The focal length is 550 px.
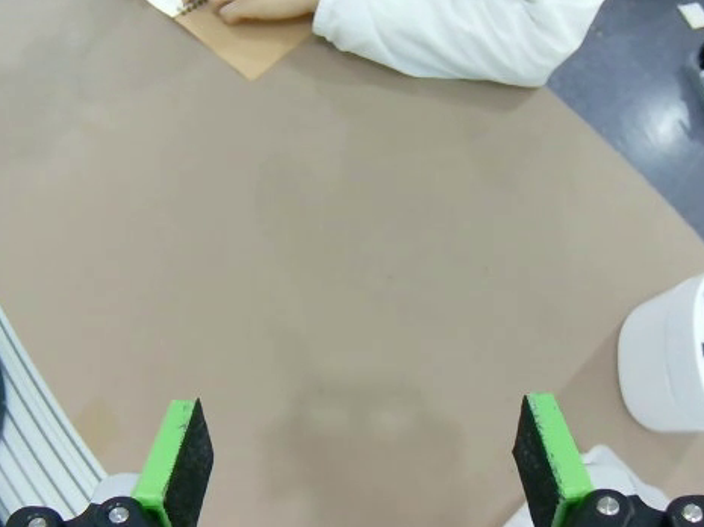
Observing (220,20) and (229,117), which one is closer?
(229,117)

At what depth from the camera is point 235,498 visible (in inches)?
17.46

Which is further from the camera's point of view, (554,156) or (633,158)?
(633,158)

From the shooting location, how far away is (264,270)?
50.2 centimetres

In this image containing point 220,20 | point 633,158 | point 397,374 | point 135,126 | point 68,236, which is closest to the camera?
point 397,374

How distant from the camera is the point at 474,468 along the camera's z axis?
451 millimetres

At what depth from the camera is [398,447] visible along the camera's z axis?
45.7cm

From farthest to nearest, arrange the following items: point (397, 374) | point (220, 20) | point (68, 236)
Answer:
point (220, 20) → point (68, 236) → point (397, 374)

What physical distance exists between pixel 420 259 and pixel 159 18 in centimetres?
42.1

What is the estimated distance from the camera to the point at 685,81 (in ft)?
5.36

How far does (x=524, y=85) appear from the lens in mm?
548

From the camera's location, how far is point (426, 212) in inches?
20.39

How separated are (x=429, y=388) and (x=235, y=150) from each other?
0.30m

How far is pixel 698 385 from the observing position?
344mm

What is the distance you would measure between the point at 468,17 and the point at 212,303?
1.211 ft

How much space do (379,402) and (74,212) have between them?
357 millimetres

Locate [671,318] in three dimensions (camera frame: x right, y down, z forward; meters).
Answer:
(0.255, 0.045, 0.388)

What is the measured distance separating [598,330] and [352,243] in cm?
25.0

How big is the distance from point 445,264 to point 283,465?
0.763ft

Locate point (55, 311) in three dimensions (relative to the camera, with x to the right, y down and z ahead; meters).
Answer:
(-0.293, 0.047, 0.489)

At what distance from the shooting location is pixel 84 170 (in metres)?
0.53

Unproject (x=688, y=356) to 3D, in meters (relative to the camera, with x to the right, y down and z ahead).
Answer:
(0.252, 0.071, 0.356)
